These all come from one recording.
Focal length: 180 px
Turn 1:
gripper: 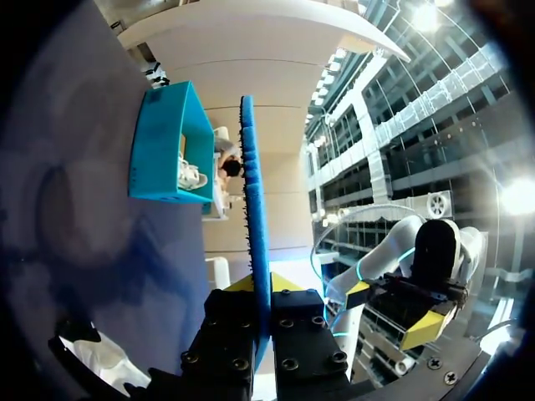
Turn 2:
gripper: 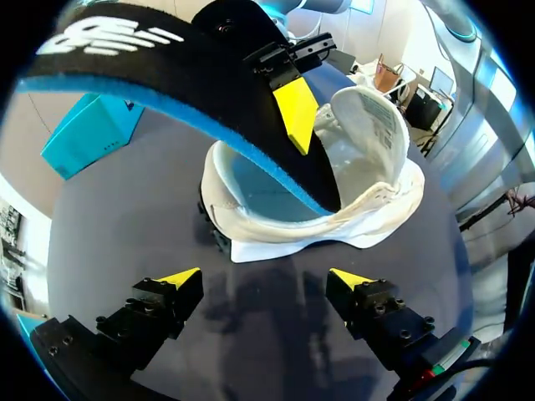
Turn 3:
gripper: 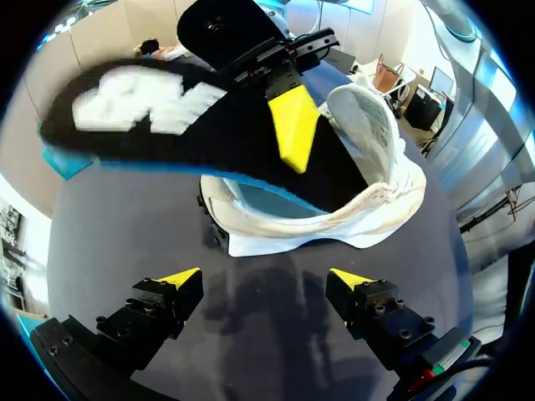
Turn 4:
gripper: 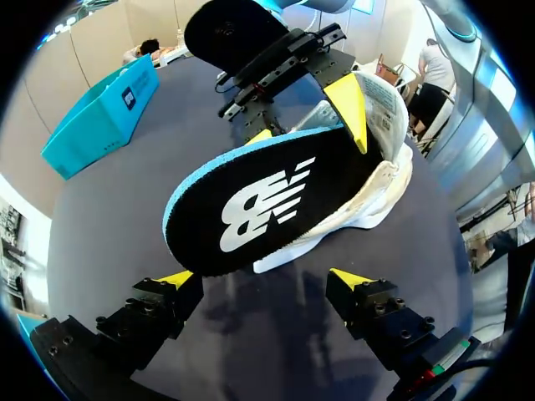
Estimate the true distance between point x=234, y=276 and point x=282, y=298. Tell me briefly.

Best guess: 0.2 feet.

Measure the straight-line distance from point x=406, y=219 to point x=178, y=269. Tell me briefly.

My estimate is 1.1 feet.

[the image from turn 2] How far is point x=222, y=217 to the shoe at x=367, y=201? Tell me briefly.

I get 0.3 feet.

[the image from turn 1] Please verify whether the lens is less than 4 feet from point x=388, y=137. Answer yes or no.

No

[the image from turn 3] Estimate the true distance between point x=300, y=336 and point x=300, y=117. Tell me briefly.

~0.6 feet

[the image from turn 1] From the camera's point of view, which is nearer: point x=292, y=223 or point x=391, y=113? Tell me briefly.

Going with point x=292, y=223.

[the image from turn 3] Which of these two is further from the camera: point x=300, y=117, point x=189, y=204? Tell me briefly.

Point x=189, y=204 is further.

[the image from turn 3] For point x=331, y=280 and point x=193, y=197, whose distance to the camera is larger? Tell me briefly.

Point x=193, y=197, by depth.

